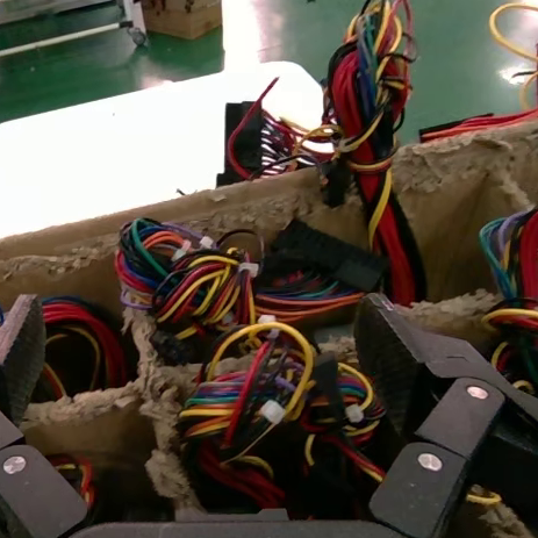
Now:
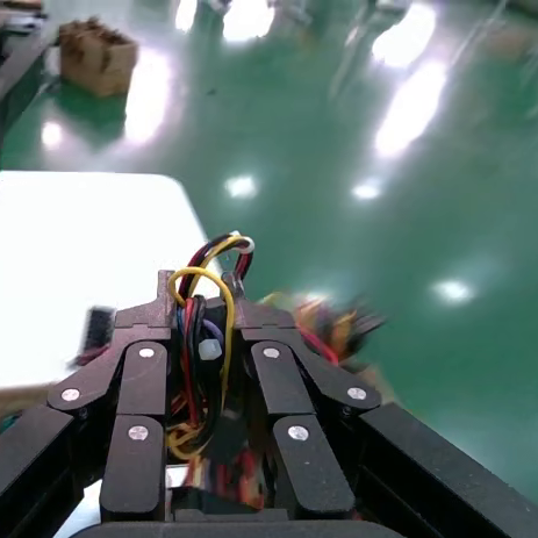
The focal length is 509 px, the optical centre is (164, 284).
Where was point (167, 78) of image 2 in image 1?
[258, 3]
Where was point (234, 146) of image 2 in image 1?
hidden
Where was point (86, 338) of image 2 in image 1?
[223, 148]
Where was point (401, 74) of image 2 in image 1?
out of view
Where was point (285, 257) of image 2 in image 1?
hidden
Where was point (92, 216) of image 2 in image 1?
[206, 115]
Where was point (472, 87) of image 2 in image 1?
out of view
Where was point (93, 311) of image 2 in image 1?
[225, 112]
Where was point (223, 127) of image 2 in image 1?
[333, 30]
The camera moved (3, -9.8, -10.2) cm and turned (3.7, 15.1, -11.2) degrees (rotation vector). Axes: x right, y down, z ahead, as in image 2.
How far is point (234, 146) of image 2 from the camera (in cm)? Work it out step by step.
In image 1: hidden, so can't triangulate
Estimated depth ≈ 275.6 cm
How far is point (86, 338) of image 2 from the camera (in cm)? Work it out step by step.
In image 1: (223, 148)
Lens distortion: small
Without the rotation = (223, 148) rotated by (-3.7, -15.1, 11.2) degrees = (111, 184)
Shift in y = 184 − 338 = -154 px
Pixels from centre = 184 − 284 = -100 px
Depth = (focal length × move down − pixels from centre × move ahead) ÷ shift = (509 × (-9.8) − (-100) × (-10.2)) ÷ (-154) = (-4988.2 − 1020) ÷ (-154) = -6008.2 ÷ (-154) = 39.0 cm
